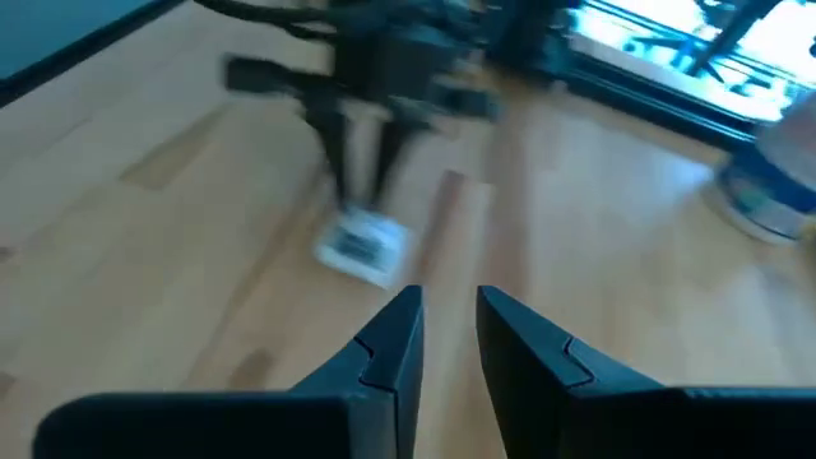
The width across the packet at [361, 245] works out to 60mm.
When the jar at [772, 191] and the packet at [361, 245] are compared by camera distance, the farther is the jar.
